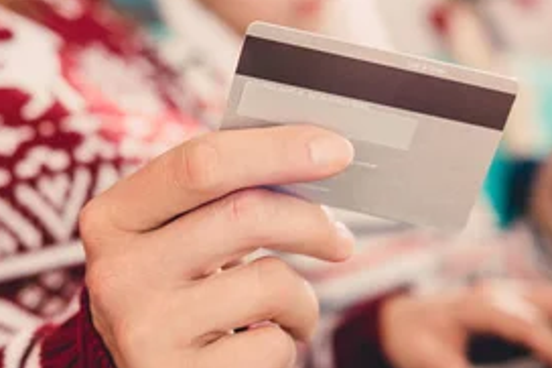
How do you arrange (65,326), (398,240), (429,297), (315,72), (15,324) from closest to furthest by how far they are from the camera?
(315,72)
(65,326)
(15,324)
(429,297)
(398,240)

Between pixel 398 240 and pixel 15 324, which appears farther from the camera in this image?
pixel 398 240

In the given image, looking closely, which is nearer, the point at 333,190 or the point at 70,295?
the point at 333,190

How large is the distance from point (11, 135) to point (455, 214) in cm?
30

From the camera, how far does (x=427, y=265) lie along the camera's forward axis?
101cm

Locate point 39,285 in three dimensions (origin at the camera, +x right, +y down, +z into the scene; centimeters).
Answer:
(-13, 6, 60)

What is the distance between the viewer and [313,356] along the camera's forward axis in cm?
81

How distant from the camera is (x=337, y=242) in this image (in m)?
0.39

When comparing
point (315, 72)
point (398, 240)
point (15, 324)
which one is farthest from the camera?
point (398, 240)

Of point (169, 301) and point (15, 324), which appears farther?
point (15, 324)

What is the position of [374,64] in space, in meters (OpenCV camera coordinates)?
(0.03, -0.04, 0.35)

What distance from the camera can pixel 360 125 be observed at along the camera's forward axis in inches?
14.3

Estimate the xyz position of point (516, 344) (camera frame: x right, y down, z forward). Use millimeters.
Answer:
(169, 112, 785)

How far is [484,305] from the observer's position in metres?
0.78

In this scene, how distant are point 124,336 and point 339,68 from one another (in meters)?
0.12

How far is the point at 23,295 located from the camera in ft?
1.94

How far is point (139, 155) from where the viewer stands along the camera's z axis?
0.64m

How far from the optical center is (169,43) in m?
1.12

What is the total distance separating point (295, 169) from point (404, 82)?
0.05 m

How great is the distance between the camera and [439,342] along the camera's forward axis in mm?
765

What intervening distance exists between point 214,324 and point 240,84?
0.08 meters

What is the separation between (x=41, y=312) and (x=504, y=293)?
1.21 ft

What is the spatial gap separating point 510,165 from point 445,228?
0.87 m
